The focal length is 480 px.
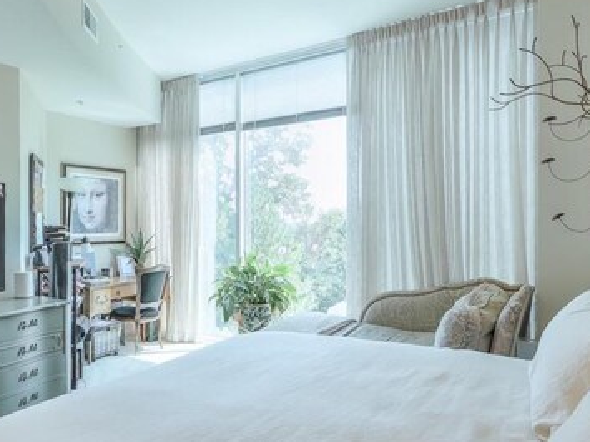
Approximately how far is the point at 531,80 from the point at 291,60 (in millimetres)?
2021

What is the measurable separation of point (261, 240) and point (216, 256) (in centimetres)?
57

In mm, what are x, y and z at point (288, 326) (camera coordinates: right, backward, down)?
(-63, -3151, 685)

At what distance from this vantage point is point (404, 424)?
1377 millimetres

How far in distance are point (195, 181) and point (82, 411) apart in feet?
12.5

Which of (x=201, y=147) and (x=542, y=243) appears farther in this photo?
(x=201, y=147)

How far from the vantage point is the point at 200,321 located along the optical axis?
500 cm

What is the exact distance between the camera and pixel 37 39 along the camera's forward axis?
2728 mm

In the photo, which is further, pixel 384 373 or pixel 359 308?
pixel 359 308

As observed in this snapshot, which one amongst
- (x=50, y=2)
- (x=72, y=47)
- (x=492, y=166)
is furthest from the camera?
(x=492, y=166)

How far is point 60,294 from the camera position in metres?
3.46

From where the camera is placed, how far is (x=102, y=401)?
1.37 m

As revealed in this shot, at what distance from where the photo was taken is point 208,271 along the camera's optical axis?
502cm

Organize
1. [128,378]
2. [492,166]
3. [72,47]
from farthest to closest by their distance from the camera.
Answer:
[492,166] > [72,47] > [128,378]

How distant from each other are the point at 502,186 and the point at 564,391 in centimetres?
244

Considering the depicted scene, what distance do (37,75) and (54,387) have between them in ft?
7.55

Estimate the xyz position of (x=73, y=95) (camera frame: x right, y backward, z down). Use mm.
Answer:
(-1935, -3941, -1099)

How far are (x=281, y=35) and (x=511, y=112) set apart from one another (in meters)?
1.83

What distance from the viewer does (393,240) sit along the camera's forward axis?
3896 millimetres

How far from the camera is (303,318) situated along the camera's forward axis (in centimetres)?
334

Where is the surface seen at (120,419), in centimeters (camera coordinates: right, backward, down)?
(-48, -125, 54)

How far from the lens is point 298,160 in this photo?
183 inches
